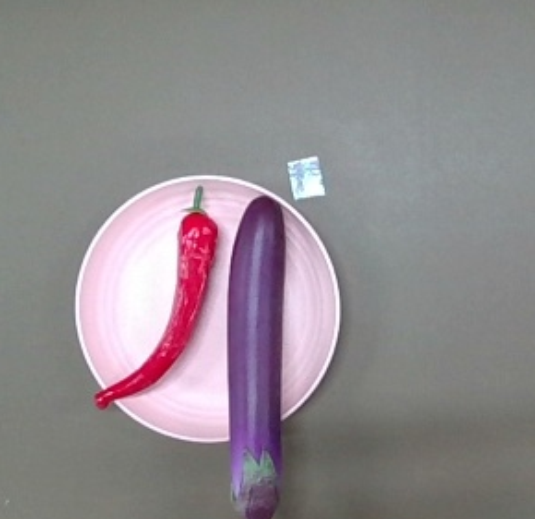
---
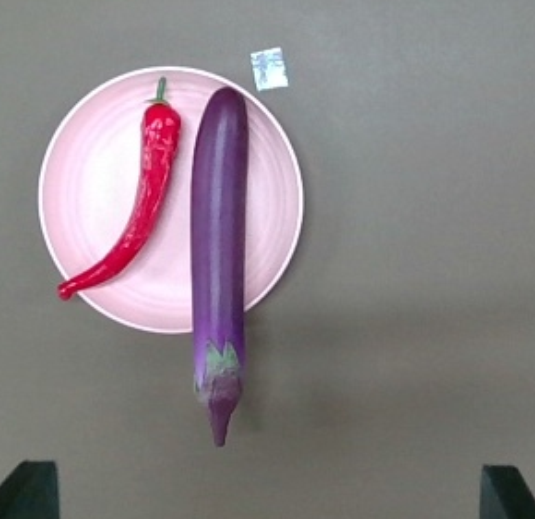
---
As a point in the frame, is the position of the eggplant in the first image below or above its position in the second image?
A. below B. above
A. below
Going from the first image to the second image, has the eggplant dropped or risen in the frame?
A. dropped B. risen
B. risen
